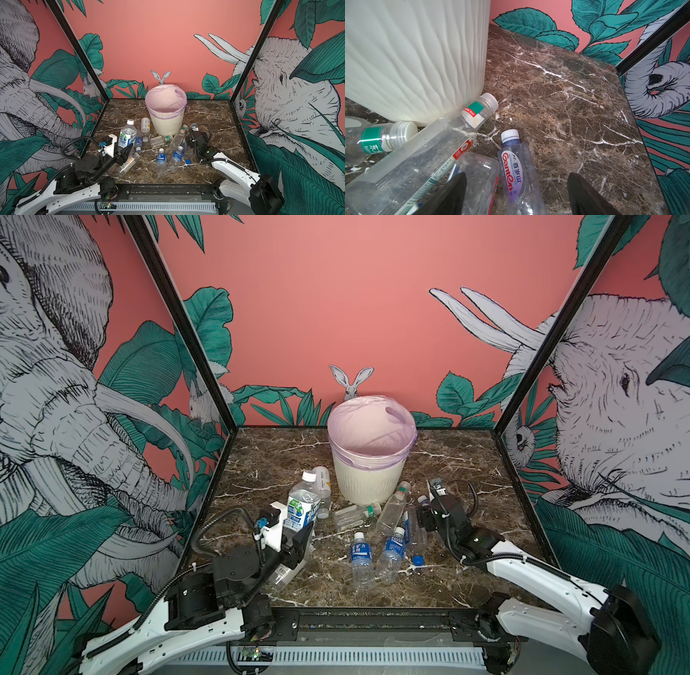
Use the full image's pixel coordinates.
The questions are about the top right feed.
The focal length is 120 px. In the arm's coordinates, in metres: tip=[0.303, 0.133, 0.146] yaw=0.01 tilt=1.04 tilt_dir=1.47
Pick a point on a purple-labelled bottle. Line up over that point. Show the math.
Purple-labelled bottle: pixel (516, 173)
Where the gripper would land: (502, 186)
Gap right in the image ≈ 0.017 m
Gap up in the image ≈ 0.014 m
Image right, in the arm's axes = (cos(yaw), sin(yaw)) = (cos(0.01), sin(0.01)) = (1.000, 0.010)
Image up, in the arm's axes = (-sin(yaw), cos(yaw)) = (-0.010, 1.000)
Move = gap right × image right + gap up × image up = 0.017 × (1.000, 0.010) + 0.014 × (-0.010, 1.000) = (0.017, 0.014) m
Target = tip + move = (0.303, 0.133) + (0.017, 0.014) = (0.320, 0.147) m
Distance to move = √(0.017² + 0.014²) = 0.022 m
Lined up before the move (within 0.02 m)? 0.022 ≥ 0.02, so no
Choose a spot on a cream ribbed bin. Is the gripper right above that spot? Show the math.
Cream ribbed bin: pixel (410, 56)
Where the gripper would land: (502, 186)
Gap right in the image ≈ -0.097 m
Gap up in the image ≈ 0.088 m
Image right, in the arm's axes = (cos(yaw), sin(yaw)) = (cos(0.01), sin(0.01)) = (1.000, 0.010)
Image up, in the arm's axes = (-sin(yaw), cos(yaw)) = (-0.010, 1.000)
Move = gap right × image right + gap up × image up = -0.097 × (1.000, 0.010) + 0.088 × (-0.010, 1.000) = (-0.098, 0.087) m
Target = tip + move = (0.303, 0.133) + (-0.098, 0.087) = (0.205, 0.220) m
Distance to move = √((-0.098)² + 0.087²) = 0.131 m
Lined up (within 0.02 m)? 0.131 ≥ 0.02, so no
